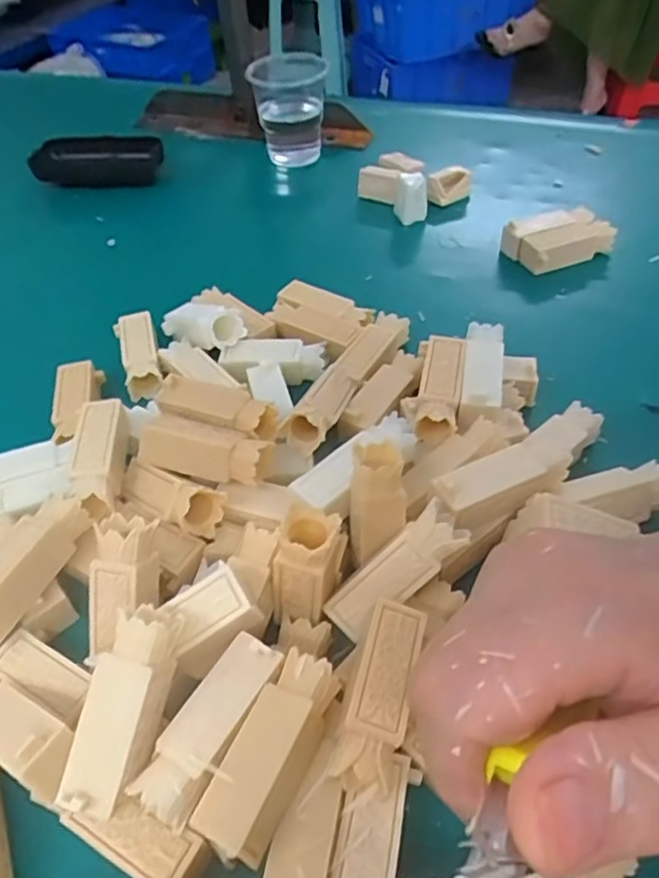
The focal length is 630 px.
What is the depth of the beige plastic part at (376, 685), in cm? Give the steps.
Edge pixels: (400, 603), (355, 792)
Real span ≈ 6.6 cm
Span in pixels = sqrt((400 - 355)^2 + (792 - 603)^2) = 194 px
Depth = focal length * real span / span in pixels = 630 * 6.6 / 194 = 21.4 cm
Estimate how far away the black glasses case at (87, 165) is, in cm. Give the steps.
Edge pixels: (27, 161), (162, 161)
Real span ≈ 12.0 cm
Span in pixels = 162 - 27 = 135 px
Depth = focal length * real span / span in pixels = 630 * 12.0 / 135 = 56.0 cm
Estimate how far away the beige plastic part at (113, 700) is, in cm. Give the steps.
Edge pixels: (151, 606), (90, 817)
Real span ≈ 7.1 cm
Span in pixels = sqrt((151 - 90)^2 + (817 - 606)^2) = 220 px
Depth = focal length * real span / span in pixels = 630 * 7.1 / 220 = 20.3 cm
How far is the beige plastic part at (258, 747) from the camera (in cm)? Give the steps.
Edge pixels: (321, 658), (222, 858)
Real span ≈ 7.3 cm
Span in pixels = sqrt((321 - 222)^2 + (858 - 658)^2) = 223 px
Depth = focal length * real span / span in pixels = 630 * 7.3 / 223 = 20.6 cm
